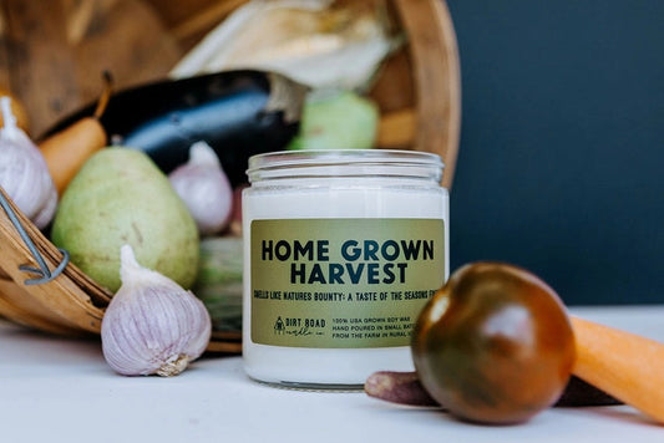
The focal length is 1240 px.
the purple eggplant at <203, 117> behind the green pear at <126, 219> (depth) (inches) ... 5
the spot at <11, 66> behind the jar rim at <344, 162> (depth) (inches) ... 12
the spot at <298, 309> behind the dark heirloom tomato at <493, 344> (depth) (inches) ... 3
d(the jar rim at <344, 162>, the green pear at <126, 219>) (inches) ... 5
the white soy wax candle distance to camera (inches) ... 18
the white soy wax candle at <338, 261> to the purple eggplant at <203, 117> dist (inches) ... 9
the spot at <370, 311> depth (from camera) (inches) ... 19
